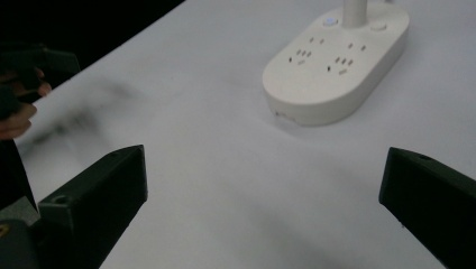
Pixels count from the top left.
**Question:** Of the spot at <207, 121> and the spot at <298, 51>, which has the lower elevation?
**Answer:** The spot at <207, 121>

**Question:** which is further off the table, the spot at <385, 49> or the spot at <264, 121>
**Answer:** The spot at <385, 49>

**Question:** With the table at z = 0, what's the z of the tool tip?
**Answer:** 9.1 centimetres

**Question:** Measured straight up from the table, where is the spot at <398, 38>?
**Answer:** 2.7 centimetres

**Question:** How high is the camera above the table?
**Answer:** 17.8 centimetres

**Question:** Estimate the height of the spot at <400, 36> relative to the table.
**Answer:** 2.7 centimetres

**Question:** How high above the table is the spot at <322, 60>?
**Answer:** 3.0 centimetres

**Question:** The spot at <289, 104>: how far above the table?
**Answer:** 2.7 centimetres

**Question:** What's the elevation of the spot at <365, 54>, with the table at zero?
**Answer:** 2.9 centimetres

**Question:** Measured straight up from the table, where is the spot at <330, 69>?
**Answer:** 2.9 centimetres

